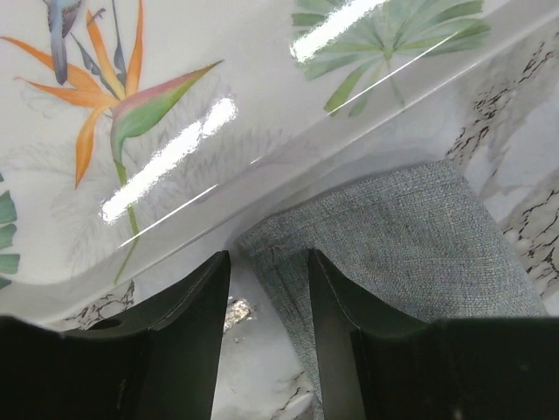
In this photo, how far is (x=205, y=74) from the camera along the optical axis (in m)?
0.127

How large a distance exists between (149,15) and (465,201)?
0.457ft

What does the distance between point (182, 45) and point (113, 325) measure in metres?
0.100

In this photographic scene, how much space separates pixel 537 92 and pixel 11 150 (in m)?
0.211

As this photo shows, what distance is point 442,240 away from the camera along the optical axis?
0.139 meters

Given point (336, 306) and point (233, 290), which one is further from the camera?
point (233, 290)

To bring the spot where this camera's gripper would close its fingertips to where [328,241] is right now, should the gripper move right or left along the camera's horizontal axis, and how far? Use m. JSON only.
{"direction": "right", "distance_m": 0.026}

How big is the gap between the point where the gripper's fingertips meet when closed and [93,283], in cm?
8.1

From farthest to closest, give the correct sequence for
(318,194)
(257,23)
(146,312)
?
1. (318,194)
2. (257,23)
3. (146,312)

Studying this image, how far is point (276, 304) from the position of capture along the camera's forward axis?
157 mm

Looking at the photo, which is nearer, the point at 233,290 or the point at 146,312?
the point at 146,312

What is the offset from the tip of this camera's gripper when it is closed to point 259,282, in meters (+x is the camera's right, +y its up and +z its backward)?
(-0.004, -0.012, -0.006)

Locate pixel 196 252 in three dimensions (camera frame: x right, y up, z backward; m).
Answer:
(-0.038, -0.017, -0.152)

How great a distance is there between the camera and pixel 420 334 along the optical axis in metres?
0.035

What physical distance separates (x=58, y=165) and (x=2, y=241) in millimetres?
45

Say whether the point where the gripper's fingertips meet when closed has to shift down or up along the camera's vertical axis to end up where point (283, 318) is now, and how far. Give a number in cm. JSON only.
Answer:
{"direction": "down", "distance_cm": 3.0}

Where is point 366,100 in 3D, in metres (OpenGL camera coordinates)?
(0.032, 0.043, -0.129)

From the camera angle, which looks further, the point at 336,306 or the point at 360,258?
the point at 360,258

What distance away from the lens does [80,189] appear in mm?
140

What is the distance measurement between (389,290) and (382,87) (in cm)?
8.3

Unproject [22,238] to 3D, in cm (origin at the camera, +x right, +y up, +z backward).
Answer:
(-11.2, -1.0, -14.6)

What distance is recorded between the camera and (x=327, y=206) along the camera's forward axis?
14.3 centimetres

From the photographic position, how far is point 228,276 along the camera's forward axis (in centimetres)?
14.4

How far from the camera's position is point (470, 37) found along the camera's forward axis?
125 millimetres

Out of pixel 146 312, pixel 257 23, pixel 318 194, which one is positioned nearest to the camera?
pixel 146 312

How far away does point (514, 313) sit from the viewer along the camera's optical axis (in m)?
0.143

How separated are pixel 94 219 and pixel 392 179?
12.5cm
